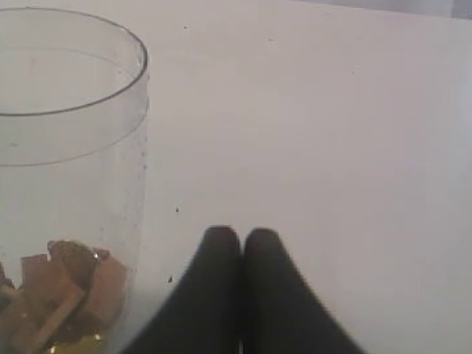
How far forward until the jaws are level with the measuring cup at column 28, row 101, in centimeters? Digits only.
15.1
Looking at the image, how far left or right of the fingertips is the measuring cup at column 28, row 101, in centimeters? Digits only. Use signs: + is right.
-8.4
